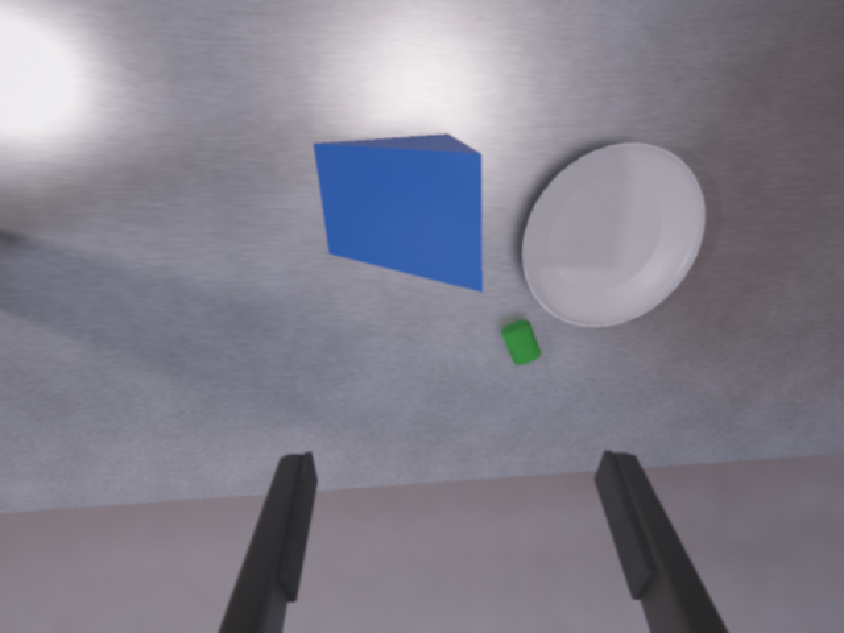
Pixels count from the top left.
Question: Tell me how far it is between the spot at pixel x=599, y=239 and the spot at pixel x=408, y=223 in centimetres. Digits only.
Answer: 20.3

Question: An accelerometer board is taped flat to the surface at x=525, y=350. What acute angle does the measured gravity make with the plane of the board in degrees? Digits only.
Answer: 90

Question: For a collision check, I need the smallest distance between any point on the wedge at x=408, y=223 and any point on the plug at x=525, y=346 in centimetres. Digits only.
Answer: 10.4

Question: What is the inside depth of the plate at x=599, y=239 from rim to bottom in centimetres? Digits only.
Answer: 1.8

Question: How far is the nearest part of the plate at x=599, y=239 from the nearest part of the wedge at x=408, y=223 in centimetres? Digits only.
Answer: 6.1

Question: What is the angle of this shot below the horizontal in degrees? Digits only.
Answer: 63

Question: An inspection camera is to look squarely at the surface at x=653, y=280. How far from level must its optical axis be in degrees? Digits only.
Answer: 67

